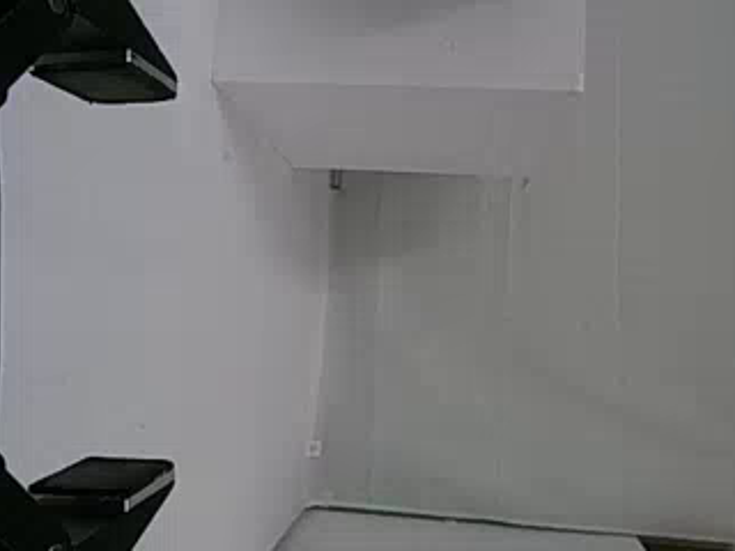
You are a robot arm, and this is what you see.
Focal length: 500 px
> Is point [648, 529] out past 200 cm from the camera? (yes/no)
No.
> What depth does the camera see point [726, 83] at? Reply in plain English.
The camera is 101.3 cm from point [726, 83].
> I want to know how far point [377, 464] is from the camera. Reply in plain English.
I'd estimate 101.6 cm.
> Depth of point [341, 421] minus depth of point [180, 175]? Reply in plain English.
About 52.8 cm further away.
> Looking at this photo, what's the depth of point [228, 375]? Reply in plain English.
64.1 cm or so.
> How far away does point [217, 306] sit from the point where this was shot? Reply in plain English.
Point [217, 306] sits about 60.3 cm away.
